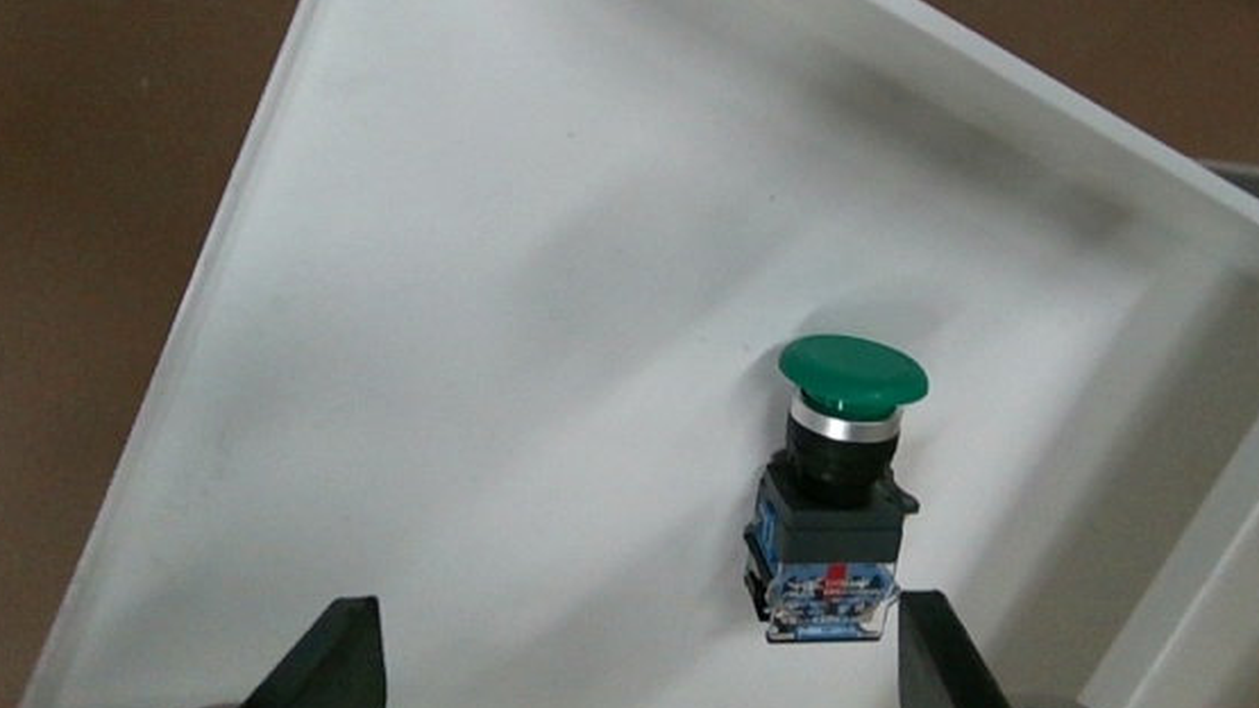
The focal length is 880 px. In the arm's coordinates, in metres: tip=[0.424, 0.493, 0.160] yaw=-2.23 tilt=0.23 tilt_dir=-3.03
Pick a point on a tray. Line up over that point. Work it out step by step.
Tray: at (636, 652)
Going straight down, the gripper lands at: (610, 431)
Offset right in the picture ~ 0.005 m
Offset up in the picture ~ -0.071 m
Picture right, in the arm's axes = (cos(yaw), sin(yaw)) = (cos(-2.23), sin(-2.23)) = (-0.612, -0.790)
Picture up, in the arm's axes = (-sin(yaw), cos(yaw)) = (0.790, -0.612)
Move = offset right * picture right + offset up * picture up = 0.005 * (-0.612, -0.790) + (-0.071) * (0.790, -0.612) = (-0.059, 0.040) m
Goal = tip + move = (0.424, 0.493) + (-0.059, 0.040) = (0.365, 0.533) m
Length of the move = sqrt((-0.059)**2 + 0.040**2) = 0.071 m
Lined up before moving (within 0.02 m)? 0.071 >= 0.02, so no
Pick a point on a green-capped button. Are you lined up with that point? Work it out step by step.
Green-capped button: at (842, 466)
Going straight down, the gripper lands at: (610, 431)
Offset right in the picture ~ 0.057 m
Offset up in the picture ~ -0.004 m
Picture right, in the arm's axes = (cos(yaw), sin(yaw)) = (cos(-2.23), sin(-2.23)) = (-0.612, -0.790)
Picture up, in the arm's axes = (-sin(yaw), cos(yaw)) = (0.790, -0.612)
Move = offset right * picture right + offset up * picture up = 0.057 * (-0.612, -0.790) + (-0.004) * (0.790, -0.612) = (-0.038, -0.043) m
Goal = tip + move = (0.424, 0.493) + (-0.038, -0.043) = (0.386, 0.450) m
Length of the move = sqrt((-0.038)**2 + (-0.043)**2) = 0.057 m
Lined up (within 0.02 m)? 0.057 >= 0.02, so no
